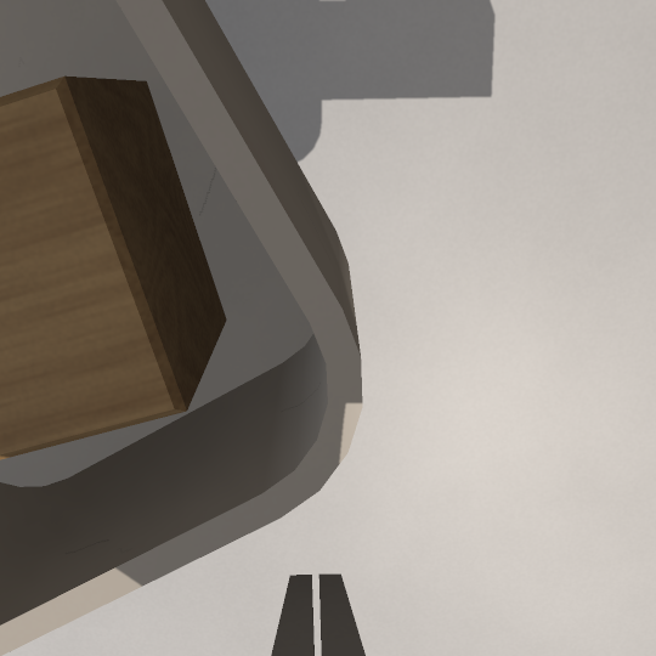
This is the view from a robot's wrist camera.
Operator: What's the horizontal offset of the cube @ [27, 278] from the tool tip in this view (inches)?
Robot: left: 1.4
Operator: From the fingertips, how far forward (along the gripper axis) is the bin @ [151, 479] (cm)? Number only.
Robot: 1.7
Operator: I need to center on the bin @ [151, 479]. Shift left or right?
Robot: left
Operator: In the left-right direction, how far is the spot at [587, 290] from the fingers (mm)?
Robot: right: 51
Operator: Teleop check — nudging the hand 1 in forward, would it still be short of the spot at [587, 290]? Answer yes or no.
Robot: yes
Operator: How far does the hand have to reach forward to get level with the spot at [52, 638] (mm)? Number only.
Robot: 45
